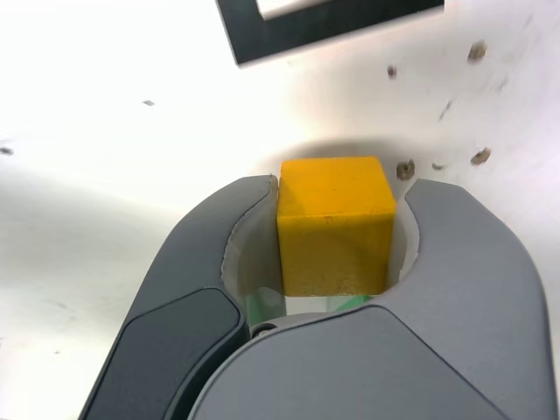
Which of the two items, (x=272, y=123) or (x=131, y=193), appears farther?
(x=131, y=193)

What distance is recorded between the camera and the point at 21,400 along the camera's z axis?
0.389 m

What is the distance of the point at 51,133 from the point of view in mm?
197

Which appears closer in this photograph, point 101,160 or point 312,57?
point 312,57

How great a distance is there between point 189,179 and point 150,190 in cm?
2.8

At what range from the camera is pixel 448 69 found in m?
0.162

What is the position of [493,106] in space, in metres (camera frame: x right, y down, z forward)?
(0.109, -0.052, 0.170)

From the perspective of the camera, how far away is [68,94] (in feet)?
0.602

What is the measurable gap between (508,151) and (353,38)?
0.104 meters

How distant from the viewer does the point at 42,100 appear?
0.186m

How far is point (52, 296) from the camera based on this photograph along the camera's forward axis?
0.280 metres

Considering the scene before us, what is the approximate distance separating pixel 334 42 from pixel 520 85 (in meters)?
0.092

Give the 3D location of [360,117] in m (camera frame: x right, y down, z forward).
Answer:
(0.044, -0.048, 0.178)

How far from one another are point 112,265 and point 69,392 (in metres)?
0.222

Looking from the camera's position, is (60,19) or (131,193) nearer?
(60,19)

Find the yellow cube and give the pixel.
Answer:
(332,222)

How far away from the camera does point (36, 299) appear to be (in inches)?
11.20

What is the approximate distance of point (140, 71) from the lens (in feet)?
0.570
